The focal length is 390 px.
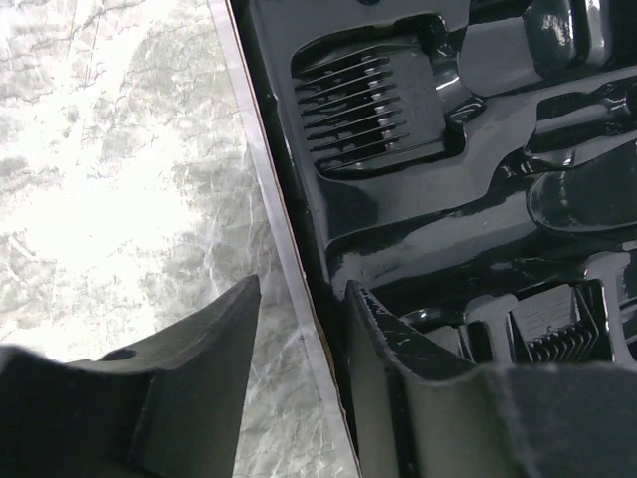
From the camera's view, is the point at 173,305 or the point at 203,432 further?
the point at 173,305

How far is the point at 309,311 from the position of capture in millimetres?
194

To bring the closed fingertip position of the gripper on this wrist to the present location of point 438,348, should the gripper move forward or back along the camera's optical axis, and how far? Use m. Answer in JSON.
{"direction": "back", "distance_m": 0.065}

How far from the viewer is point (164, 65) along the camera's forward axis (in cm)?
16.8

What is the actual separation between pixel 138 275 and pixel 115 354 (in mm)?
103

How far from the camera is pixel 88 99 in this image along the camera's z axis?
162 mm

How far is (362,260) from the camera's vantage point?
153 mm

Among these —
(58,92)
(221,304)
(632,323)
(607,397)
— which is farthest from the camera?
(632,323)

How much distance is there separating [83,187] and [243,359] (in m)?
0.11

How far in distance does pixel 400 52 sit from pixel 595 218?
4.71 inches

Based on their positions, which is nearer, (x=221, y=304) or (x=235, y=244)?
(x=221, y=304)

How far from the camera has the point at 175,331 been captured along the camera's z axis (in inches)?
3.64

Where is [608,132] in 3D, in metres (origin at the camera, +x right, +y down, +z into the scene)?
(0.127, -0.047, 0.168)

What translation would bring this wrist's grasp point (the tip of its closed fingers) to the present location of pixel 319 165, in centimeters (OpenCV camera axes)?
(0.7, -4.5, -0.7)

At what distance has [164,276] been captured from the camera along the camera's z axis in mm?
176

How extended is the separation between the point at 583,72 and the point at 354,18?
10.5 centimetres

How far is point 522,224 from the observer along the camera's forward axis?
0.17 metres

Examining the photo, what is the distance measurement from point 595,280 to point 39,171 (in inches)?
9.63

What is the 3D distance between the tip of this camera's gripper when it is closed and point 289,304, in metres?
0.04

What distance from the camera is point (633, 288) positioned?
0.18 m

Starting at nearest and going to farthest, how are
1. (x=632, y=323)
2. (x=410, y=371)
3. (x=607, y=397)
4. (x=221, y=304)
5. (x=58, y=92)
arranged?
(x=607, y=397) < (x=410, y=371) < (x=221, y=304) < (x=58, y=92) < (x=632, y=323)

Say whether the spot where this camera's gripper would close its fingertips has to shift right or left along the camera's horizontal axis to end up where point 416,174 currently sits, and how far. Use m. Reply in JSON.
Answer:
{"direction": "right", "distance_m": 0.045}

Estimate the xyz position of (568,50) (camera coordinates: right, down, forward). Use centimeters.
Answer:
(10.9, -8.3, 16.7)

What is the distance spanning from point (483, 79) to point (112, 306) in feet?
0.61

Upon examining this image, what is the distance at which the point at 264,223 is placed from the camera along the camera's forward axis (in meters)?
0.18

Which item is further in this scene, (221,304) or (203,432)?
(221,304)

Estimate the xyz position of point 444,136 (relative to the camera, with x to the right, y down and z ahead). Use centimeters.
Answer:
(5.0, -4.1, 15.3)
